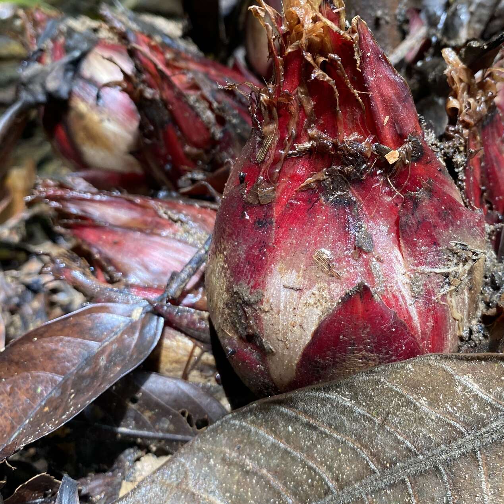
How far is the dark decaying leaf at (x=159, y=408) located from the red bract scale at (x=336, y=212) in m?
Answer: 0.080
